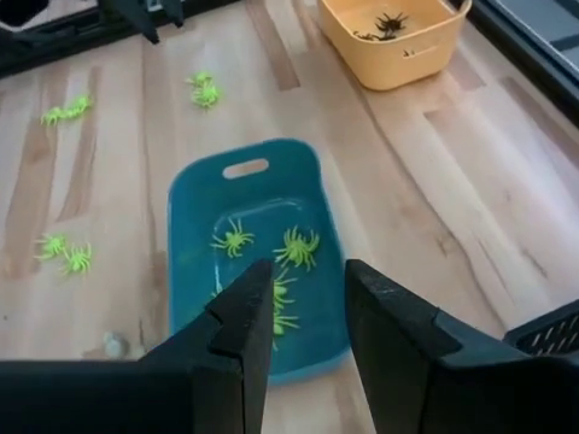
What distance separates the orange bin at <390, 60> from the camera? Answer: 330 millimeters
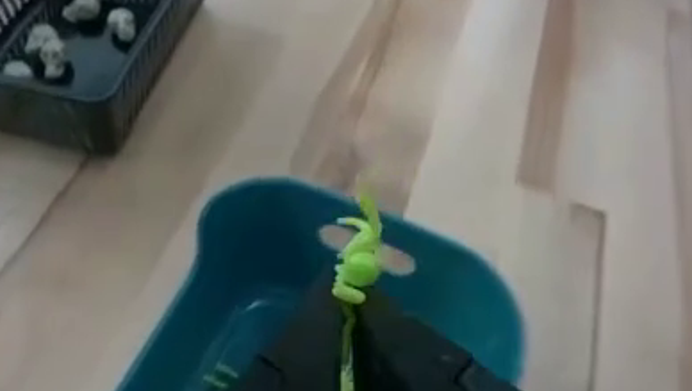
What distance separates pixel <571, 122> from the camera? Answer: 308 millimeters
